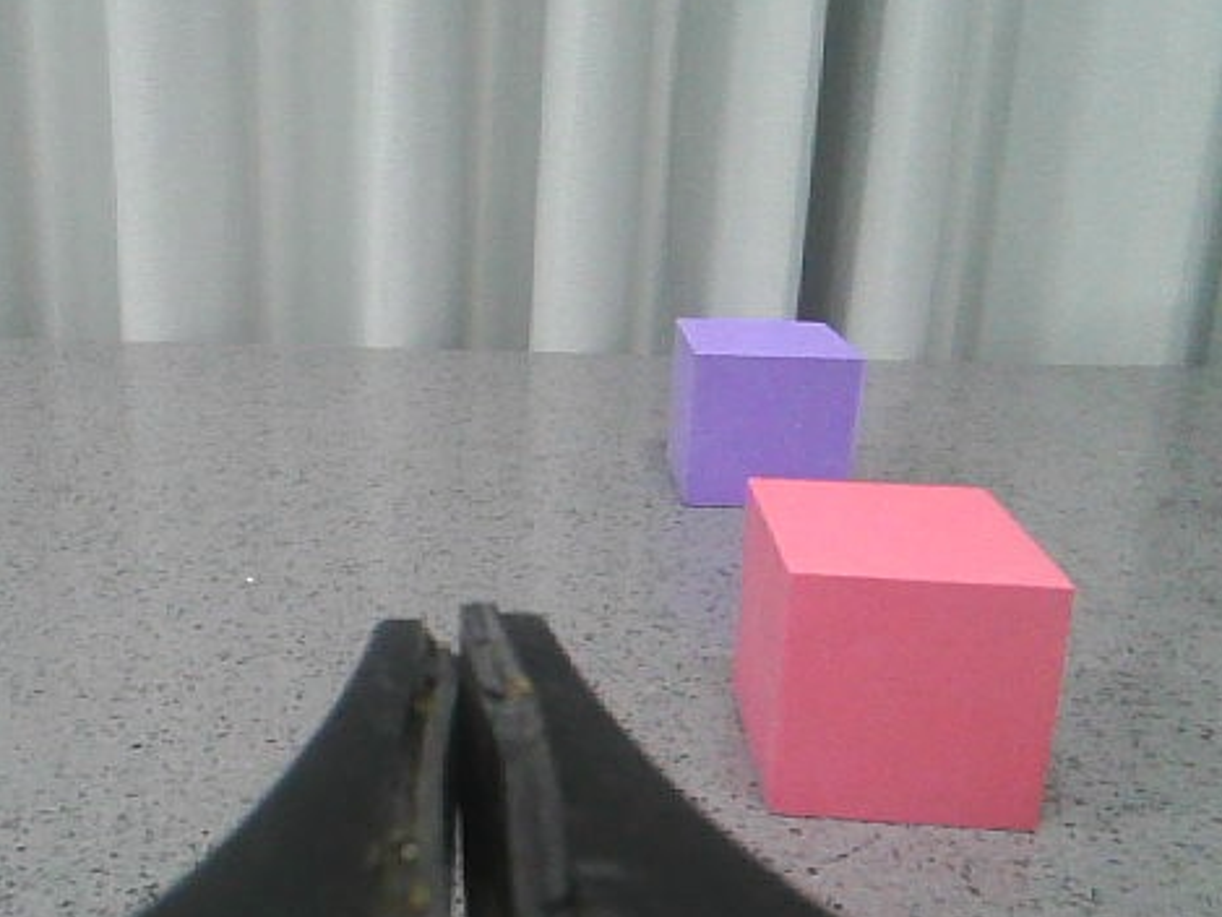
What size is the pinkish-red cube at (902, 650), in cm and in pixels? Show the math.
True span ≈ 8.1 cm
Opposite edges: (891, 818), (914, 486)
Apparent span = sqrt((914 - 891)^2 + (818 - 486)^2) = 333 px
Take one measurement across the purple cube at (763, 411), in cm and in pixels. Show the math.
True span ≈ 6.9 cm
Opposite edges: (670, 411), (858, 411)
Apparent span = 858 - 670 = 188 px
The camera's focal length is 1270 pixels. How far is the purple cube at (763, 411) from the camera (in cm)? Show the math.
Distance = focal length * true span / apparent span = 1270 * 6.9 / 188 = 46.6 cm
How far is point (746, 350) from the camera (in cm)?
47.0
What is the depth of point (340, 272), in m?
0.728
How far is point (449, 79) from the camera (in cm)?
69.6
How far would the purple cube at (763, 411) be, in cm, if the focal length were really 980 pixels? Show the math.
Distance = focal length * true span / apparent span = 980 * 6.9 / 188 = 36.0 cm
